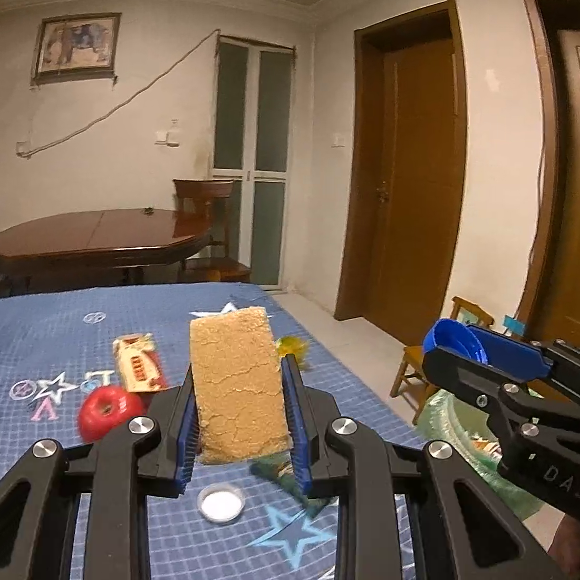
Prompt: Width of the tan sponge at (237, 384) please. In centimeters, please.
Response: Roughly 2.6 centimeters

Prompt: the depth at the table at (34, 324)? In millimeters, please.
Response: Roughly 514 millimeters

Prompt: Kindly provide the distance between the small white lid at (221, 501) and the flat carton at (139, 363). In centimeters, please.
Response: Roughly 22.0 centimeters

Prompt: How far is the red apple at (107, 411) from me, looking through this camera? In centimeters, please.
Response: Roughly 27.2 centimeters

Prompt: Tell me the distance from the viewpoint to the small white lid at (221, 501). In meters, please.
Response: Roughly 0.244 meters

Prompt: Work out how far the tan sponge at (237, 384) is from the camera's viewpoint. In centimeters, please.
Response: Roughly 9.0 centimeters

